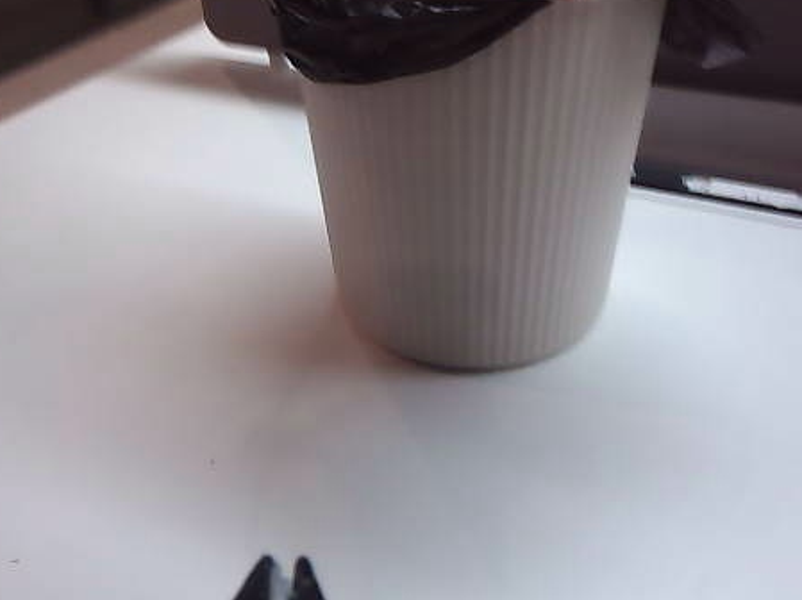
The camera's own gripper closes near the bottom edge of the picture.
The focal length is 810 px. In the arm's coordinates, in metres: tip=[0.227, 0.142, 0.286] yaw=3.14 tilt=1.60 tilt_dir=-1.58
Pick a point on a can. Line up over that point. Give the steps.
Can: at (488, 172)
Going straight down, the gripper lands: below the picture
Error right in the picture ≈ 0.061 m
Error up in the picture ≈ 0.324 m
Picture right, in the arm's axes = (cos(yaw), sin(yaw)) = (cos(3.14), sin(3.14)) = (-1.000, 0.002)
Picture up, in the arm's axes = (-sin(yaw), cos(yaw)) = (-0.002, -1.000)
Move = error right * picture right + error up * picture up = 0.061 * (-1.000, 0.002) + 0.324 * (-0.002, -1.000) = (-0.062, -0.324) m
New position = tip + move = (0.227, 0.142) + (-0.062, -0.324) = (0.165, -0.182) m
Length of the move = sqrt((-0.062)^2 + (-0.324)^2) = 0.330 m
Lined up to begin with (within 0.02 m)? 0.330 >= 0.02, so no
